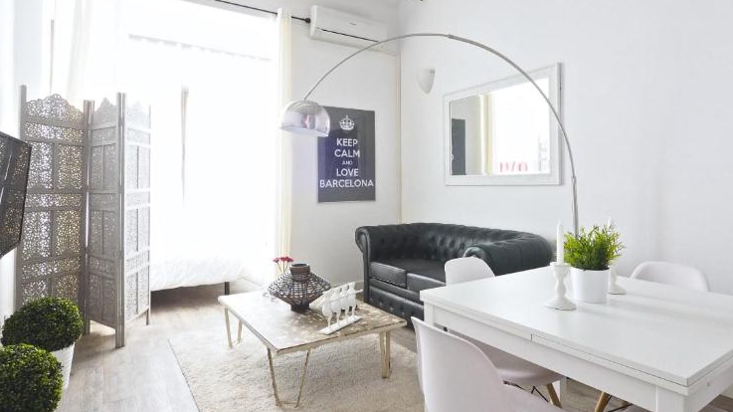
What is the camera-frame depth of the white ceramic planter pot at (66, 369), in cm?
250.8
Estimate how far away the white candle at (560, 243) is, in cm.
165.2
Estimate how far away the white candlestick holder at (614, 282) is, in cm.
180.5
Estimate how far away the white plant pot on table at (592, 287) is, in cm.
163.2
